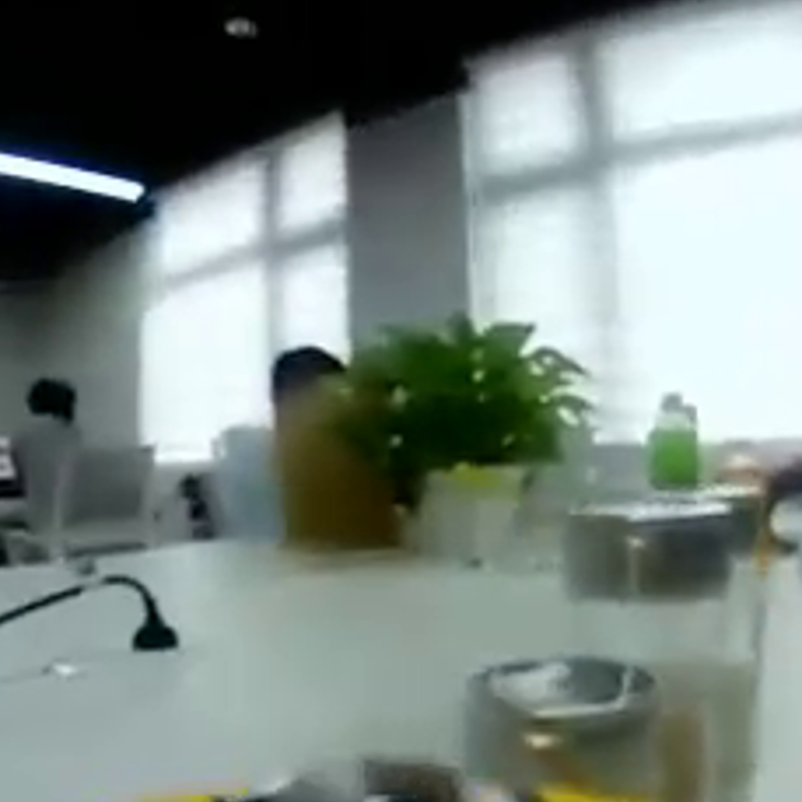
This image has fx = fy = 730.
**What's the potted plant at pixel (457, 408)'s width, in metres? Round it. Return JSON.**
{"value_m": 0.31}

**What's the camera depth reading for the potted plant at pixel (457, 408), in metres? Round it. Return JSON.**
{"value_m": 1.05}

